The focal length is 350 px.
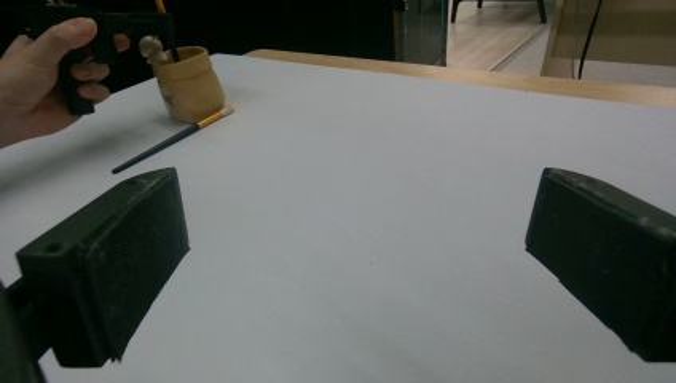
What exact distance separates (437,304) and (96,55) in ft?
1.36

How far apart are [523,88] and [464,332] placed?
0.35m

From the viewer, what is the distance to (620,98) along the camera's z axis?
0.37 meters

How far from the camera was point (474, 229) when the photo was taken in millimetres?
228

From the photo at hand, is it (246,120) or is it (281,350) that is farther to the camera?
(246,120)

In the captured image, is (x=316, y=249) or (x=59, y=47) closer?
(x=316, y=249)

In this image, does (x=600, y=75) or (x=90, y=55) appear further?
(x=600, y=75)

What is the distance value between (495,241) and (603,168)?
116 millimetres

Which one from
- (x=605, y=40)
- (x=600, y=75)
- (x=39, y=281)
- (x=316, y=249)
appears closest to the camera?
(x=39, y=281)

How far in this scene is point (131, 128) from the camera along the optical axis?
460 millimetres

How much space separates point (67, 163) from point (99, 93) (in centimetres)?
9.1

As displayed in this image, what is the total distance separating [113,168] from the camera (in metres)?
0.38

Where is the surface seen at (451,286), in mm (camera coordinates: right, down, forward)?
(66, 53, 196)

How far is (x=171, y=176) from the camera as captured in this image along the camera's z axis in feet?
0.29

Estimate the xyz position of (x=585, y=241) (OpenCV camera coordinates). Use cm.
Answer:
(5.4, 1.1, 7.4)

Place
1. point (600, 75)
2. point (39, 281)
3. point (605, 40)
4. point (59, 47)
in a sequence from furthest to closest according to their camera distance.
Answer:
point (600, 75) → point (605, 40) → point (59, 47) → point (39, 281)

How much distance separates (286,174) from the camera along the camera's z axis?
316 mm

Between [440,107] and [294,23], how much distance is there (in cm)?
134.7

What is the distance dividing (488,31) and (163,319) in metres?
3.33

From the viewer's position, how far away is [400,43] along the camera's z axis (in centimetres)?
162.7

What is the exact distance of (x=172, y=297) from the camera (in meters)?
0.22

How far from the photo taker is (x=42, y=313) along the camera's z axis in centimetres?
5.9

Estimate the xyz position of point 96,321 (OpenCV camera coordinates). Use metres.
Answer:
(-0.044, 0.023, 0.062)
